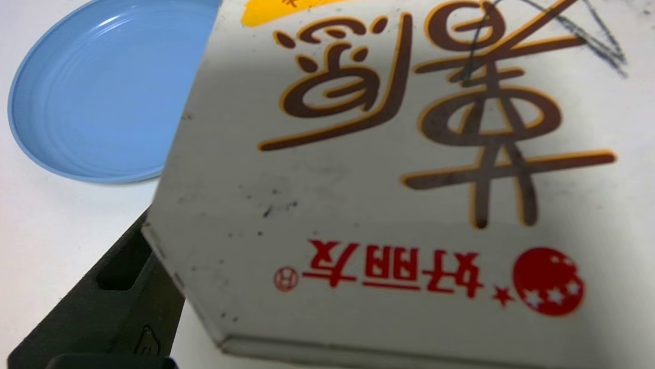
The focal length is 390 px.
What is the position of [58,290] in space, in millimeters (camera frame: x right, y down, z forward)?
(-180, 71, 258)

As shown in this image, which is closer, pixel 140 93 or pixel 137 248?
pixel 137 248

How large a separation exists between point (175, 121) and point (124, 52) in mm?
96

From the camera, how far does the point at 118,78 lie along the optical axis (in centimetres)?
33.4

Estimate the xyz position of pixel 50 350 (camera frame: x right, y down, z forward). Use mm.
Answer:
(-44, 26, 61)

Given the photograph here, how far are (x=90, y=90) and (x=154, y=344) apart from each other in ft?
1.061

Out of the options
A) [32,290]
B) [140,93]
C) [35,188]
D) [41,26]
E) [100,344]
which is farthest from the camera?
[41,26]

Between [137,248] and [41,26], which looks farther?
[41,26]

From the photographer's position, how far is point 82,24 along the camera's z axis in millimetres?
346

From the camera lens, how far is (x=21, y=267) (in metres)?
0.267

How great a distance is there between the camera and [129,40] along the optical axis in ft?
1.151

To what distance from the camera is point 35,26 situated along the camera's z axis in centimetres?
38.1

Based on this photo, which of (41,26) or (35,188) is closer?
(35,188)

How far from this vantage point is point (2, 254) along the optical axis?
0.894 ft

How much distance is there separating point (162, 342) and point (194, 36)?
0.327 metres

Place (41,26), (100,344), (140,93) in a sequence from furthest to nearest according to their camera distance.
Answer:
(41,26)
(140,93)
(100,344)

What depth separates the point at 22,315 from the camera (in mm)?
251

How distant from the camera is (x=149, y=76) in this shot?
333 millimetres

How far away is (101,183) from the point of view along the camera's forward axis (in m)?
0.274

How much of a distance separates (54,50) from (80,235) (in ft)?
0.569

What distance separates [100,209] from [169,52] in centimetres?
15.0

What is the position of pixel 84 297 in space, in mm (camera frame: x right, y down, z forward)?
(-44, 21, 70)

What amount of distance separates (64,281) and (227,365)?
12.9cm
